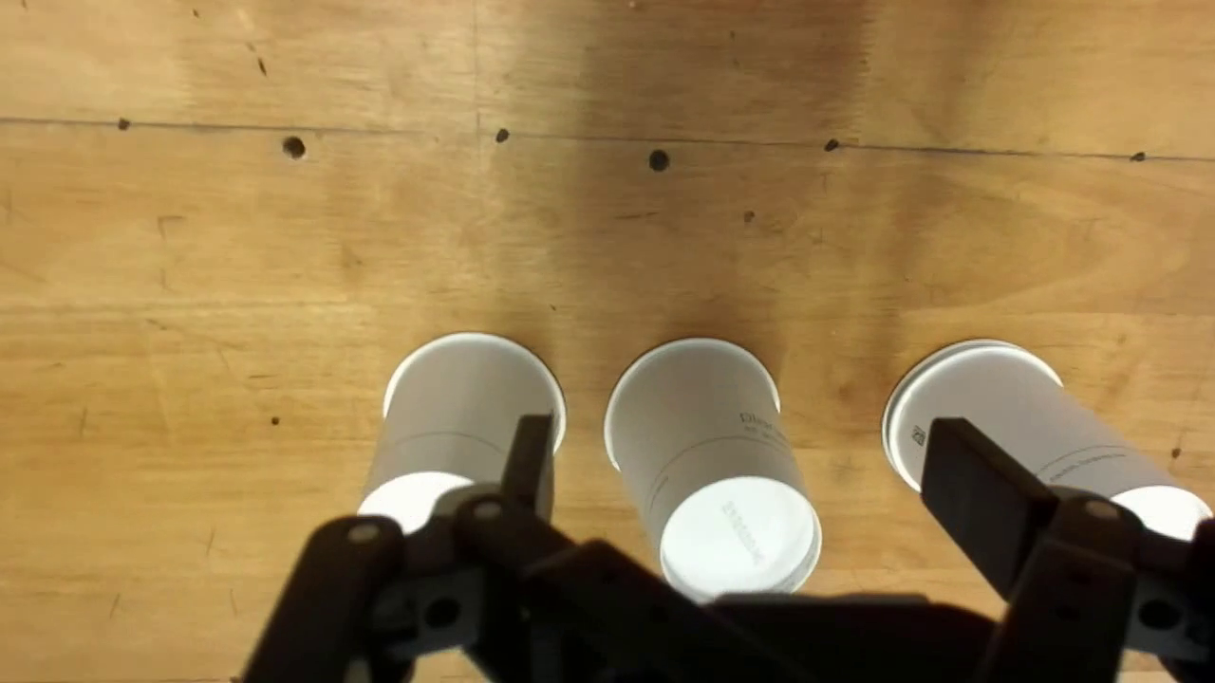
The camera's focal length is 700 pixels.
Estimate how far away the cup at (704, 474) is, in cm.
28.1
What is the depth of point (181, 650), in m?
0.39
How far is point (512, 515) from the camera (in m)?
0.11
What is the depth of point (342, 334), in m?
0.33
